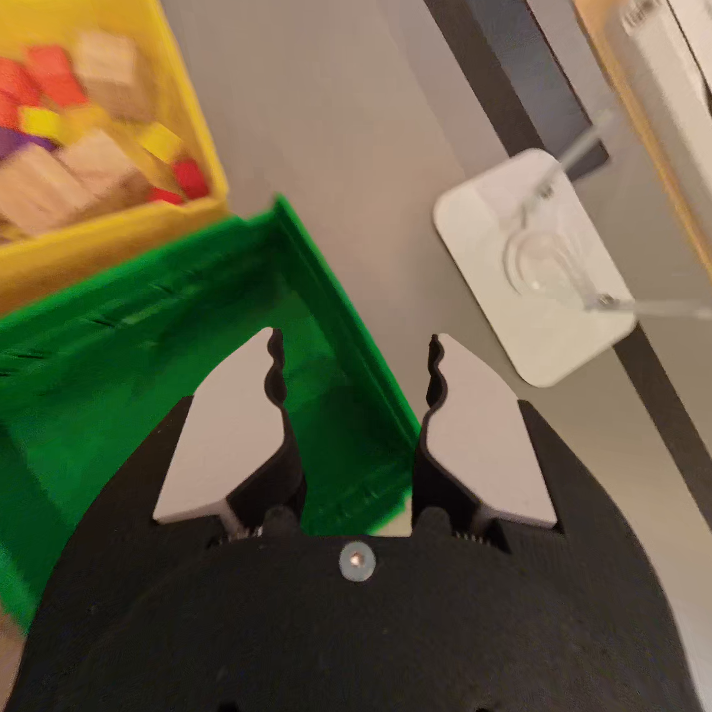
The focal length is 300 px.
Seen from the camera, pixel (x=205, y=435) lies at a depth of 7.6 centimetres.
The distance between the lens and pixel (x=276, y=273) is 28.2 centimetres.
The estimated distance from pixel (x=450, y=360) to pixel (x=205, y=435) is 8.0 centimetres.
From the lens, pixel (x=450, y=360) is about 10.6 centimetres away.
In this image, the depth of pixel (x=295, y=427) is roughly 27.9 centimetres.
